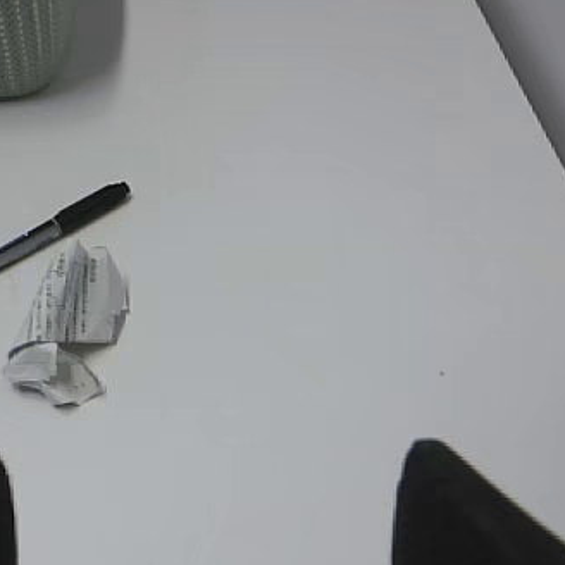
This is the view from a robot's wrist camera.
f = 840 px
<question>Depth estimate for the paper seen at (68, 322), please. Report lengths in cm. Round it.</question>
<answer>40 centimetres</answer>
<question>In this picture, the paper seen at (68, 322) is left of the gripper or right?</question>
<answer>left</answer>
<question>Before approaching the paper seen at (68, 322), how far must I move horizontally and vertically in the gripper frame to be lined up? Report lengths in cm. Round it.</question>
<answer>6 centimetres to the left; 9 centimetres down</answer>
